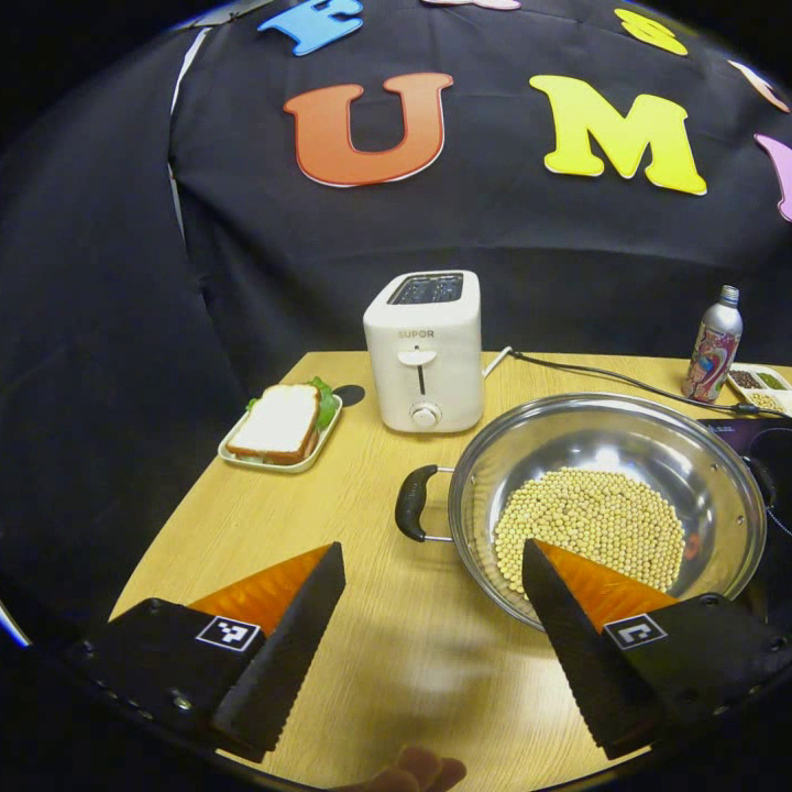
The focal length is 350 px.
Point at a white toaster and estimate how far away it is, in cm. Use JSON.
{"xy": [425, 309], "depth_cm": 34.0}
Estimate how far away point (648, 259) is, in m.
0.53
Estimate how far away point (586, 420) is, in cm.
32.5
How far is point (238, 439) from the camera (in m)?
0.35
